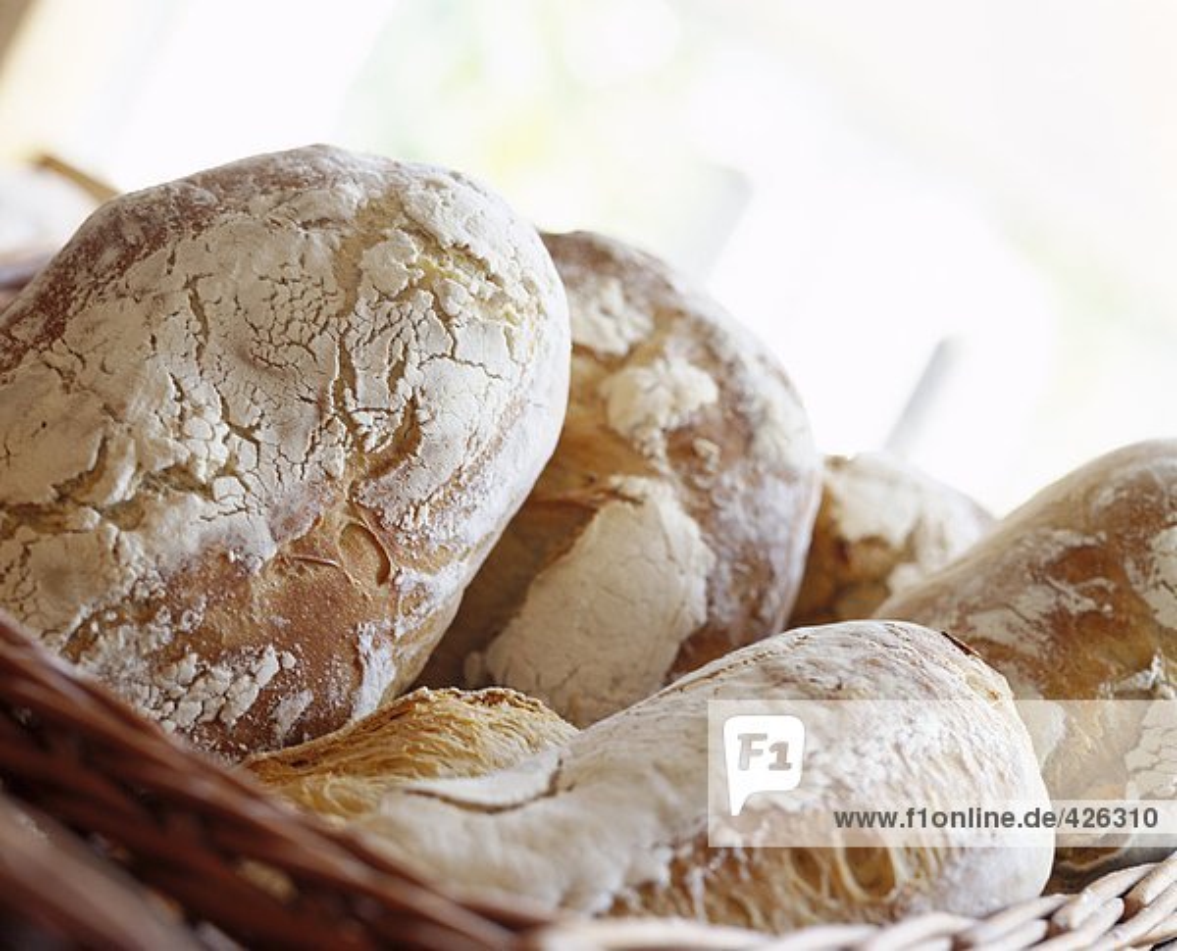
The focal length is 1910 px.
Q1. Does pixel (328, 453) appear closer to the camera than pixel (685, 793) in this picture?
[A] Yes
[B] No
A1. B

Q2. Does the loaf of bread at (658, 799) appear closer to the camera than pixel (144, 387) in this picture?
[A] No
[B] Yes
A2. B

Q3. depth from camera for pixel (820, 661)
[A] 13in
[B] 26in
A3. B

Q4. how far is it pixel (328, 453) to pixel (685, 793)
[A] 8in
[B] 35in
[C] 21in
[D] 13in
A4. A

